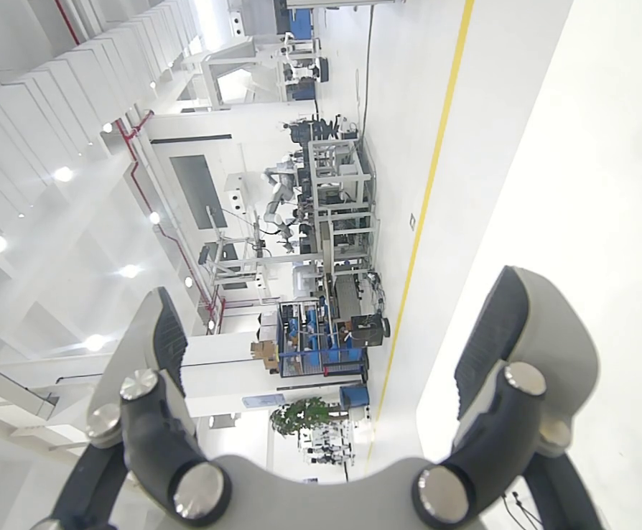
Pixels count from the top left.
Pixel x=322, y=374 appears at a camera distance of 5.767 m.
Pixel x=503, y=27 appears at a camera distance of 1.364 m.
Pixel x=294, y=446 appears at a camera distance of 6.933 m.
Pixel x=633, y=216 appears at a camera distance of 0.223 m.
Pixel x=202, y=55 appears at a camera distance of 6.618 m.
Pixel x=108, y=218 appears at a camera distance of 5.930 m.
